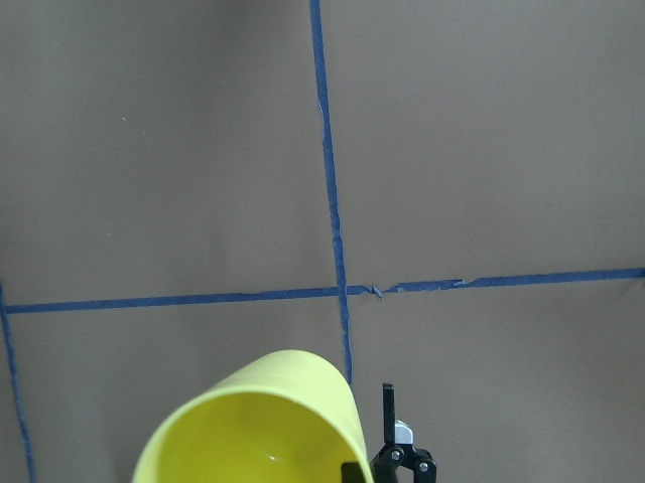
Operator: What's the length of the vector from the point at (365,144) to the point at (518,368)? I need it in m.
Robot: around 0.281 m
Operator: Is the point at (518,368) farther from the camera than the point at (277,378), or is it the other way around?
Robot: the point at (518,368)
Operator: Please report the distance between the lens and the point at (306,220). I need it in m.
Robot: around 0.490 m
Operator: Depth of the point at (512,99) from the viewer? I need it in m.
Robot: around 0.452 m
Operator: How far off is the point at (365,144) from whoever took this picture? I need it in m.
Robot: around 0.473 m
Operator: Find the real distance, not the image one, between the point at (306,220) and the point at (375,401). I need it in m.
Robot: around 0.210 m
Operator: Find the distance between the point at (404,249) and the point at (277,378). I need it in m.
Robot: around 0.312 m
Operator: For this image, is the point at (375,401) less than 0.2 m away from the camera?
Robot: no
